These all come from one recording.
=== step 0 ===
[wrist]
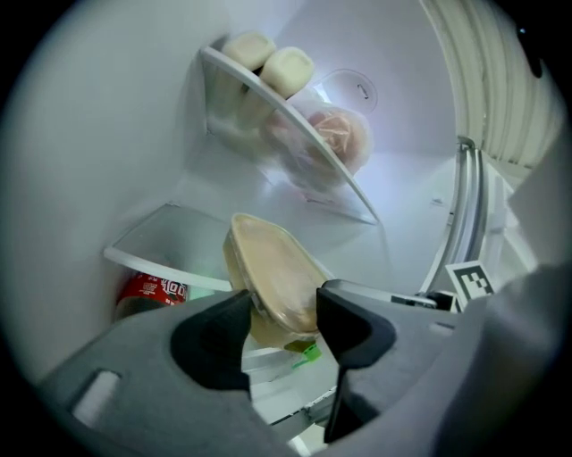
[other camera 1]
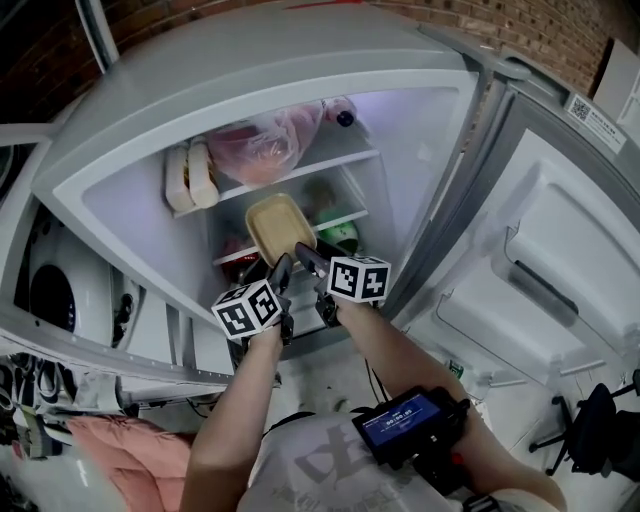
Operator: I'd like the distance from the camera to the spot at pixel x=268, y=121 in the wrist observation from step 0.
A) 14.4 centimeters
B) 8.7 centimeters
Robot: A)
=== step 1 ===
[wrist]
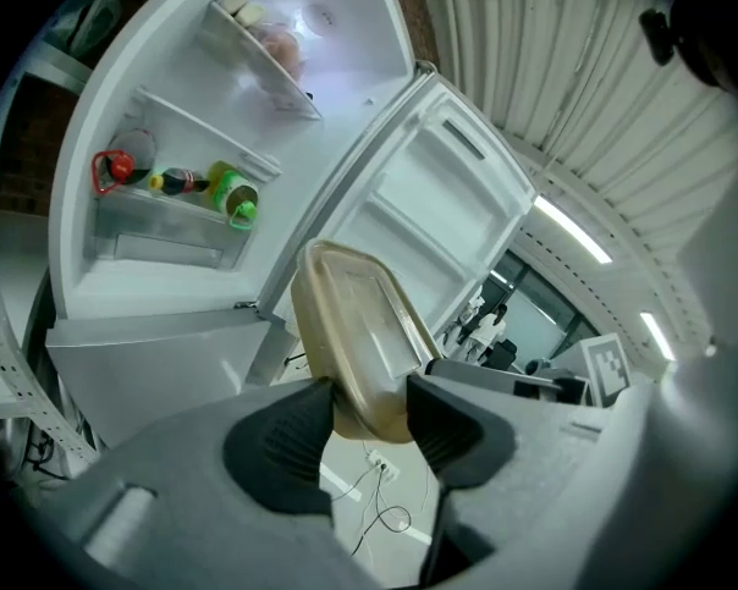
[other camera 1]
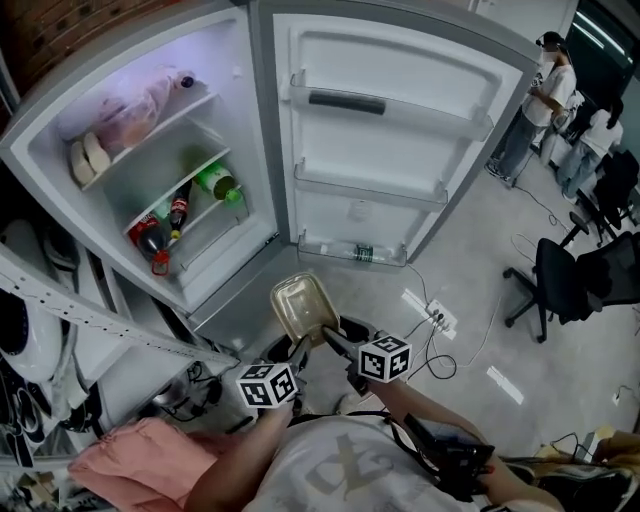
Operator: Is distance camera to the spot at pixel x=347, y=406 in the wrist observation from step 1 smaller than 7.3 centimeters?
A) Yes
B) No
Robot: B)
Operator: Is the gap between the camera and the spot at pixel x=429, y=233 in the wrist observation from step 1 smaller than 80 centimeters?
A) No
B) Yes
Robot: B)
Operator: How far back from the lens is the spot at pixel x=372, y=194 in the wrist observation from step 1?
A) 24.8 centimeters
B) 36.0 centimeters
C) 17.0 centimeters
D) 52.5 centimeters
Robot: B)
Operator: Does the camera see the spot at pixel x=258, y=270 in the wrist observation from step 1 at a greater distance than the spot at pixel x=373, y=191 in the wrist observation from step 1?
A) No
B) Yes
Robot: B)
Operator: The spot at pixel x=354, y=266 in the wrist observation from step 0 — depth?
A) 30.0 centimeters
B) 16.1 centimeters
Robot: A)
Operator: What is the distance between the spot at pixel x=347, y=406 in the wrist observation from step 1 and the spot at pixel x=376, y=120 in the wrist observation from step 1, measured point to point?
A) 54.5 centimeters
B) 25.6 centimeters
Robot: A)
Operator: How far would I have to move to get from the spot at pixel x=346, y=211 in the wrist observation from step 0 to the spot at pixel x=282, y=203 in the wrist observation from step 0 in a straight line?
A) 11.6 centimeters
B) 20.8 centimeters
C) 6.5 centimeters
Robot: B)
